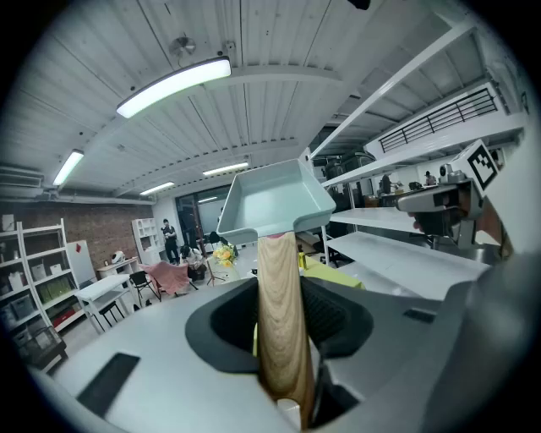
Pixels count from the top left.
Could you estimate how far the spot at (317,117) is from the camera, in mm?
2126 mm
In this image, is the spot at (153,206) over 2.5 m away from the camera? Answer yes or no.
yes
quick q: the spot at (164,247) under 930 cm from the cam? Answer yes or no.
yes
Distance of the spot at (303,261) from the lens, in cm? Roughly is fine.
90 cm
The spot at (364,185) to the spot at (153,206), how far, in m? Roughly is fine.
9.80 m
